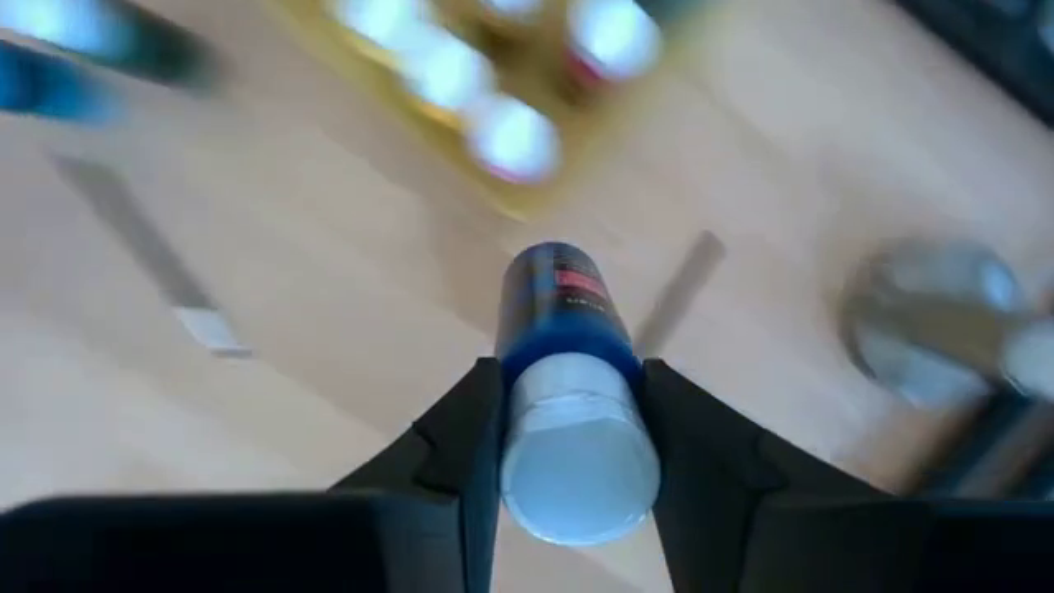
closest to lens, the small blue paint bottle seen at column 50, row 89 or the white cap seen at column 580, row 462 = white cap
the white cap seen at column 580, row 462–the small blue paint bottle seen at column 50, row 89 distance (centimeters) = 35
